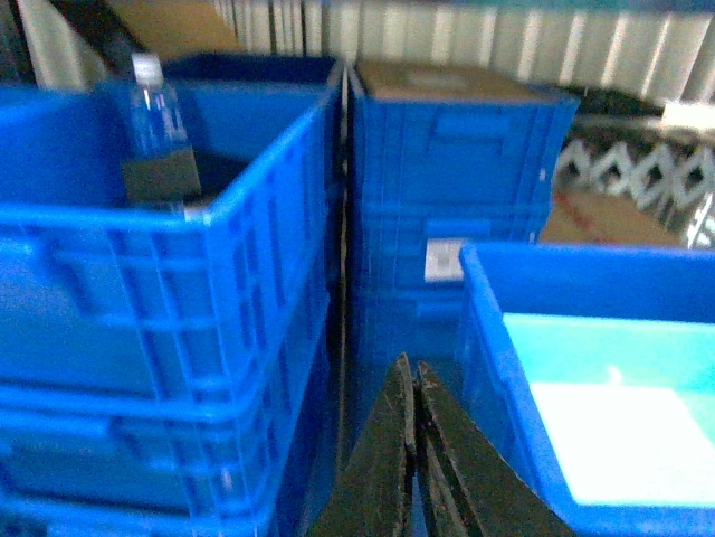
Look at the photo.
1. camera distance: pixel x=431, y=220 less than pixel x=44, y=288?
no
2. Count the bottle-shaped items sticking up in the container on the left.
Just one
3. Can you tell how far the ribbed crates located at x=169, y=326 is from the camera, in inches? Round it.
11
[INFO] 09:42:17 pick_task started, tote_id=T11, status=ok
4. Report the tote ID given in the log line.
T11
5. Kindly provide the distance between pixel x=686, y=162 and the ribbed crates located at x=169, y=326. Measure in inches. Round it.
50
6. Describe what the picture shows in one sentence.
Several blue plastic crates stand close together, some stacked, with a dark pointed gripper reaching in from the bottom edge and a pale corrugated wall behind.
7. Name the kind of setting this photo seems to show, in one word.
Warehouse
